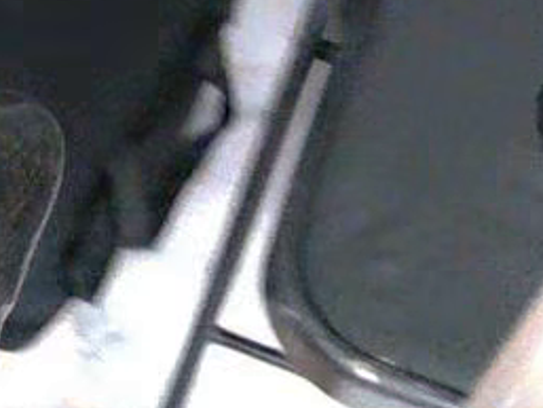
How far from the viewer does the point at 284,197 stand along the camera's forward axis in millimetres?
450

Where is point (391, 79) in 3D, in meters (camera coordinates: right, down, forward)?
(0.067, -0.071, 0.489)

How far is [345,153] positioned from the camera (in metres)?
0.459

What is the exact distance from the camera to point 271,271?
427 millimetres

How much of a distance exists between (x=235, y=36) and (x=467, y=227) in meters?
0.567

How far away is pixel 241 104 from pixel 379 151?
483 mm

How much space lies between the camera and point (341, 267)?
0.428m

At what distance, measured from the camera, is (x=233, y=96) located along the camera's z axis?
0.920m

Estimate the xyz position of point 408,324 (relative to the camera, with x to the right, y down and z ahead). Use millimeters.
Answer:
(63, 55, 421)

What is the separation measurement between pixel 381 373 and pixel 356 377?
0.038 ft

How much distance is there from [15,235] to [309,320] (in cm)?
33.5

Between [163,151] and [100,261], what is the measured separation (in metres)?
0.117

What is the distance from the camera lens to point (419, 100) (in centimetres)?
48.7

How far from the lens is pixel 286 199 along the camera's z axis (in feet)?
1.468

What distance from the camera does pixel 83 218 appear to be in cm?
71.0

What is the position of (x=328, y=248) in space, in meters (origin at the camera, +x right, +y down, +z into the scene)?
(0.027, 0.021, 0.431)

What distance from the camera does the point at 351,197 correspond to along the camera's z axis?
1.467 feet
